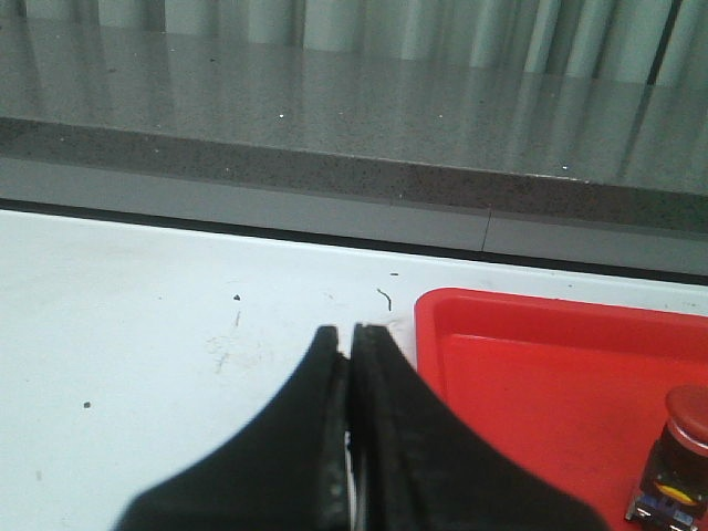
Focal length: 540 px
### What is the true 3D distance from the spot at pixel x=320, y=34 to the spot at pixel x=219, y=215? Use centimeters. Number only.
64.3

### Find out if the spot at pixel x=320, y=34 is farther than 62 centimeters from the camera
yes

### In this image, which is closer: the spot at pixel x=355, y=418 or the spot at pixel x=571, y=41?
spot at pixel x=355, y=418

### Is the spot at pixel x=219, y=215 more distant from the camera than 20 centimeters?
yes

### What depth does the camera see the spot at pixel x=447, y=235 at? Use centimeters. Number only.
54.8

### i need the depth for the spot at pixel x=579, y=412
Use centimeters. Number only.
36.1

